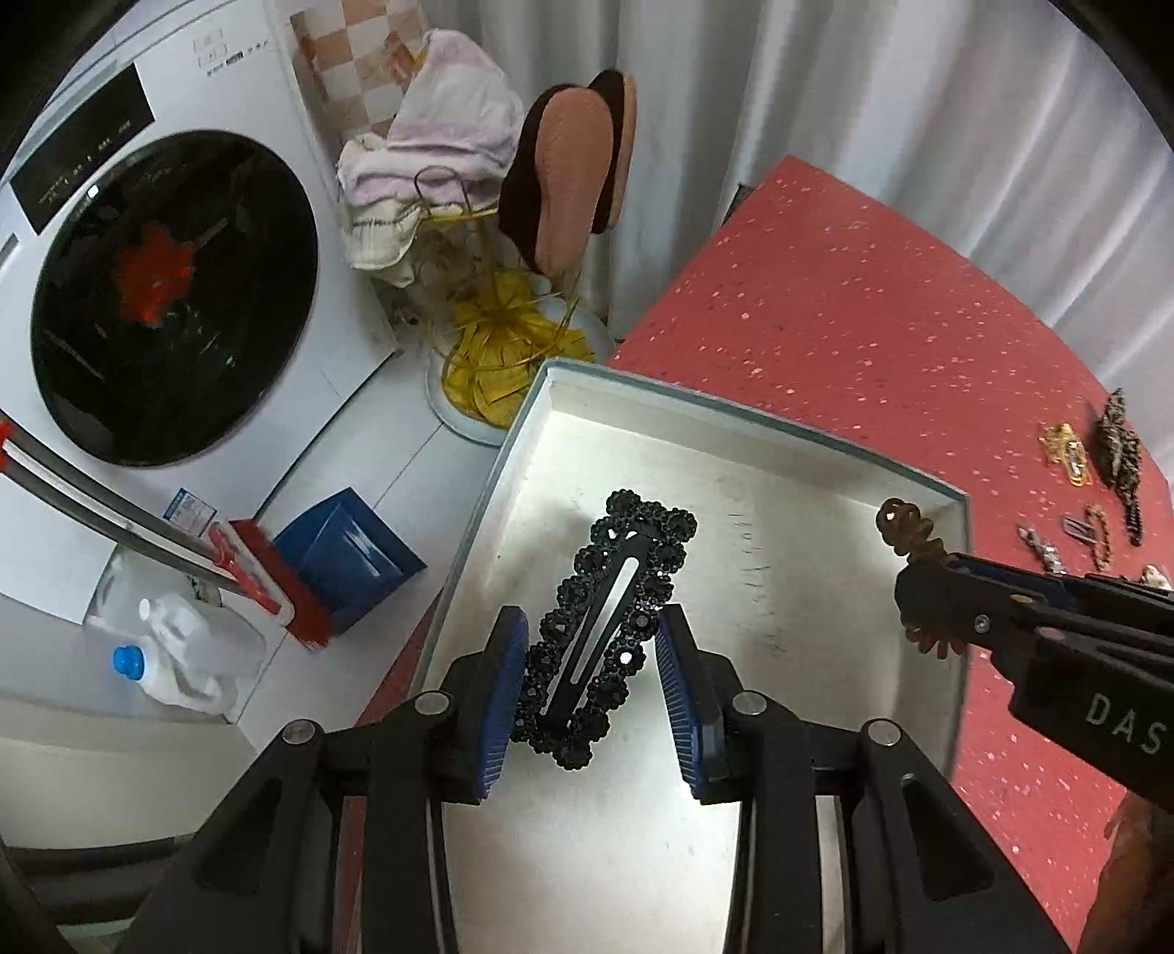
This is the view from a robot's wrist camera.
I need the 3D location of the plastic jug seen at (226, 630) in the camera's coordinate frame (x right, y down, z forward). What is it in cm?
[-63.5, 22.2, 57.8]
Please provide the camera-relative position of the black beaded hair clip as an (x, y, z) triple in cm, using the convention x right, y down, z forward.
[1.7, 0.9, 12.9]
